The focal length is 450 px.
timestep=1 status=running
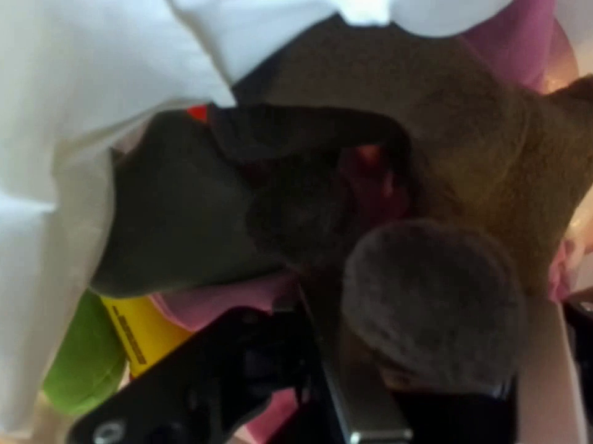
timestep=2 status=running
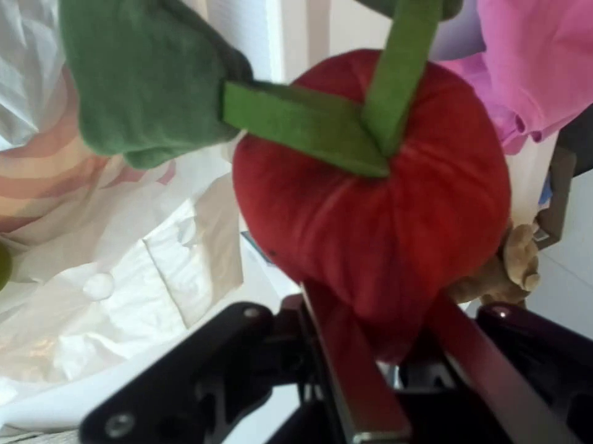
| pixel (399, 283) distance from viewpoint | 11 cm |
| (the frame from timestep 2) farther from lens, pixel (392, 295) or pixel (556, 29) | pixel (556, 29) |
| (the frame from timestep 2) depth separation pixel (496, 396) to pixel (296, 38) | 22 cm |
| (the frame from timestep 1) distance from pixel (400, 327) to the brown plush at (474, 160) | 5 cm |
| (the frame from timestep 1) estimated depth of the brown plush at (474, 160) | 11 cm |
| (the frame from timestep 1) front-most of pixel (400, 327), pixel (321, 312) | pixel (400, 327) |
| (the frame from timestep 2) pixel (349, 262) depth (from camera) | 11 cm |
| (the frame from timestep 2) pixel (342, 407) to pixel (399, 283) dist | 4 cm |
